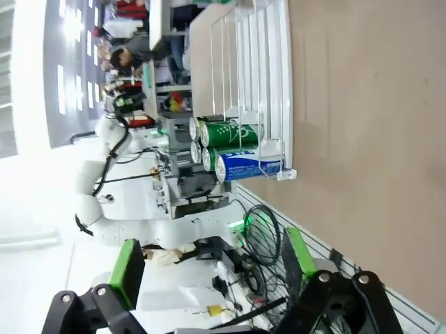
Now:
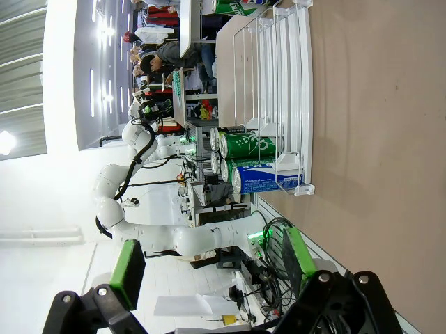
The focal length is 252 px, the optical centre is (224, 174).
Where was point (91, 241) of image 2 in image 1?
[69, 241]
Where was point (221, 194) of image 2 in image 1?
[195, 186]
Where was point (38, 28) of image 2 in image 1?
[6, 27]
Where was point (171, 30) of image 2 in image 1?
[140, 23]
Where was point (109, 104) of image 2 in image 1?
[78, 100]
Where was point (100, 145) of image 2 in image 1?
[71, 143]
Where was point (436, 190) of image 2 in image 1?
[418, 168]
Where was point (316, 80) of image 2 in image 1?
[295, 68]
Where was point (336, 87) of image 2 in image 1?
[316, 75]
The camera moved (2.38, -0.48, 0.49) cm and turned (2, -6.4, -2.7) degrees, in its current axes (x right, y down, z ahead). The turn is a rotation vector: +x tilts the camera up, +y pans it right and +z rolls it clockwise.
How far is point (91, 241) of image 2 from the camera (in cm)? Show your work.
Match in image 1: (69, 241)
Lens distortion: too large to triangulate
Depth by eye ≈ 449.8 cm
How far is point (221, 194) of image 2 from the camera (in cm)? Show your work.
Match in image 1: (195, 186)
Lens distortion: small
With the camera's turn undone = (195, 186) rotated by (-2, 6.4, 2.7) degrees = (222, 194)
Disparity in x = 222 - 221 = 1 px, too small to triangulate
Depth by eye ≈ 374.1 cm
